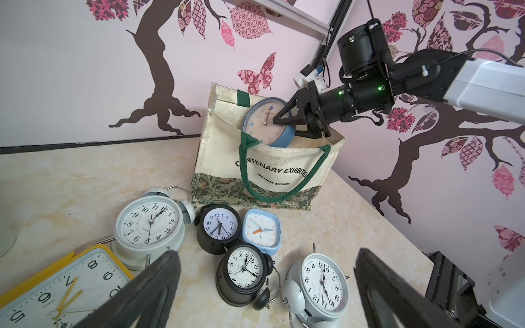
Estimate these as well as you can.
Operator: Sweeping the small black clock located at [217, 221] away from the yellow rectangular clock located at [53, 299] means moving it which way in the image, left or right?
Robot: right
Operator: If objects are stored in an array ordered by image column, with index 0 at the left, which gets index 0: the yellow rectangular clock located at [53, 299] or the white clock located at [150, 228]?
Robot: the yellow rectangular clock
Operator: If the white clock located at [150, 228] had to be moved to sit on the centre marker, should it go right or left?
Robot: right
